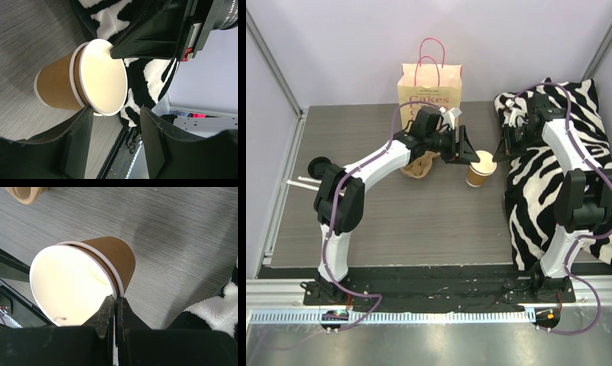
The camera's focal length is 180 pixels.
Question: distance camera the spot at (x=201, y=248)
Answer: roughly 22.8 centimeters

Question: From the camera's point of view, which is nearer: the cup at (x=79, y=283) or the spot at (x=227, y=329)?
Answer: the spot at (x=227, y=329)

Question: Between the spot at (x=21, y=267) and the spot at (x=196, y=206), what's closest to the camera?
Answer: the spot at (x=21, y=267)

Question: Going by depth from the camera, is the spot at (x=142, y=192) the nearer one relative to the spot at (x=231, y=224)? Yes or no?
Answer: no

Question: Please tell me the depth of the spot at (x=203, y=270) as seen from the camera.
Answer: roughly 23.7 centimeters

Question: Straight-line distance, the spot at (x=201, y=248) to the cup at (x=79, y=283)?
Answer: roughly 15.8 centimeters

